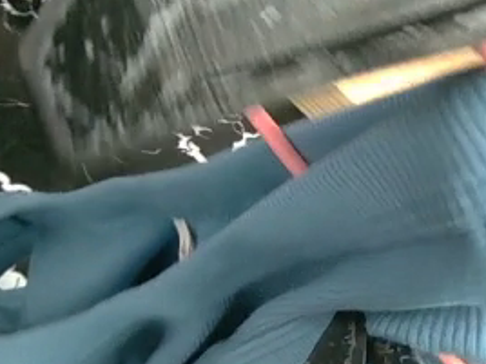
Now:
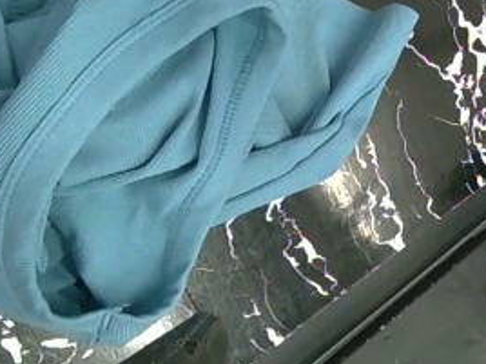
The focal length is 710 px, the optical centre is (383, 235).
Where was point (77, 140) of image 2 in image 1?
out of view
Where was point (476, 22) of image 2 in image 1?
hidden
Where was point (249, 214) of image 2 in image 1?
out of view
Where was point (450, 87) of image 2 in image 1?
hidden
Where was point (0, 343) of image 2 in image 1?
out of view
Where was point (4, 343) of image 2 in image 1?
out of view
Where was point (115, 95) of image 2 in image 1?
out of view
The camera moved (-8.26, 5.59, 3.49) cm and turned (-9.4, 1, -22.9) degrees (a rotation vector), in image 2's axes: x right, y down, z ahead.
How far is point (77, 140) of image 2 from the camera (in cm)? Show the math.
Match in image 1: out of view, so can't triangulate
Depth ~ 29.4 cm
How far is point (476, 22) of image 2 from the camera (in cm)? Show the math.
Match in image 1: hidden, so can't triangulate
Depth ~ 49.9 cm
